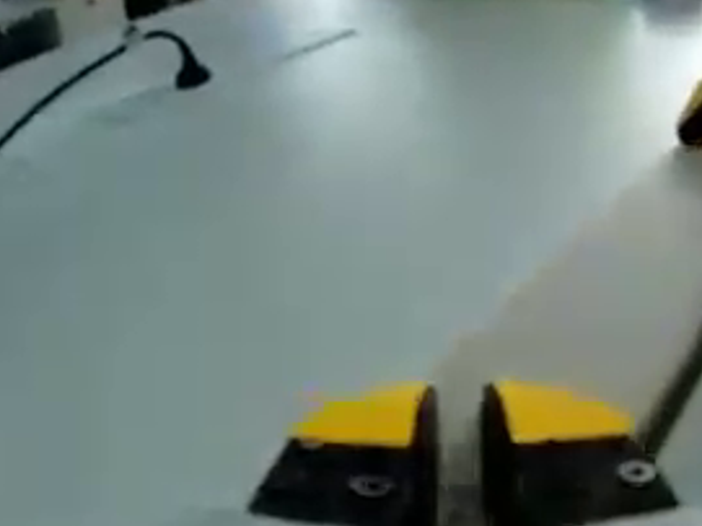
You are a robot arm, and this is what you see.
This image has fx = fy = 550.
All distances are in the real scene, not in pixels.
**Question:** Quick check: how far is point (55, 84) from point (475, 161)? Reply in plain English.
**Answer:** distance from point (55, 84) to point (475, 161) is roughly 601 mm

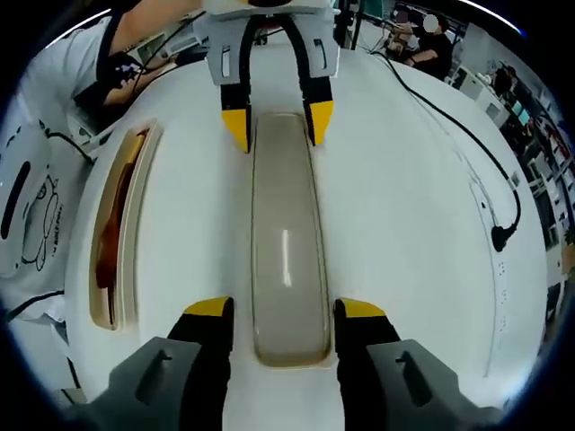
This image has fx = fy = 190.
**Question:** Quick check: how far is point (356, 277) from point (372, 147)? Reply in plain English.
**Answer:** distance from point (356, 277) to point (372, 147) is roughly 136 mm

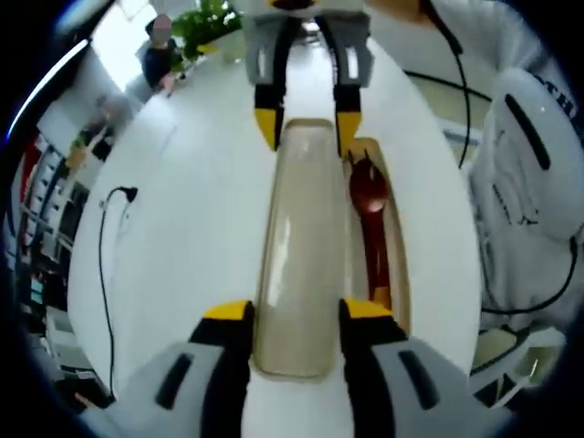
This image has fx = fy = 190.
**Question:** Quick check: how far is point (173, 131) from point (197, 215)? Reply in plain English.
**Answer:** distance from point (173, 131) to point (197, 215) is roughly 305 mm

